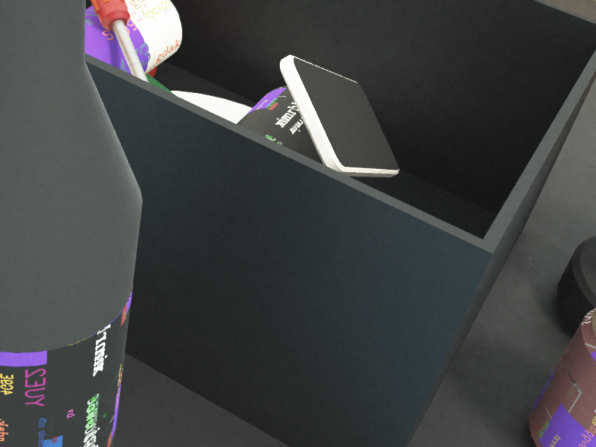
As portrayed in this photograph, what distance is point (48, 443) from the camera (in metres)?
0.310

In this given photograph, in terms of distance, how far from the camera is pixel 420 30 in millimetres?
623

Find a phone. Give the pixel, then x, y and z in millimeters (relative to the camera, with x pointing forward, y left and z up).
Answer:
(339, 121), at (489, -24, 59)

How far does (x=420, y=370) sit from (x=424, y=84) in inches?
12.29

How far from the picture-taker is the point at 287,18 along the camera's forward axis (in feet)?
2.198

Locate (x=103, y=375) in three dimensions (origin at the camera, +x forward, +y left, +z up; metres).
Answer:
(0.309, 0.071, -0.056)

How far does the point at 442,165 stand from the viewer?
66.9 cm

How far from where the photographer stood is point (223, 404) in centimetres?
46.3

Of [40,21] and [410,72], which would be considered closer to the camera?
[40,21]

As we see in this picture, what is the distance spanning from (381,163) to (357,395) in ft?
0.585

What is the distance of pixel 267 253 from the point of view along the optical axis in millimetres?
394

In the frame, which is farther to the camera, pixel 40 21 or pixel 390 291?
pixel 390 291

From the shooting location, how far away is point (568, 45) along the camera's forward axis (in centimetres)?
57.9

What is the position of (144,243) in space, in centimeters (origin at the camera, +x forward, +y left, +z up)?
(43.0, 7.8, -1.0)

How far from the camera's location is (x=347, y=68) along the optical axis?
666 millimetres

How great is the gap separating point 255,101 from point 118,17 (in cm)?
23.6

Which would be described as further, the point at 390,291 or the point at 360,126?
the point at 360,126

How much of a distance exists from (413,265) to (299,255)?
0.183 ft
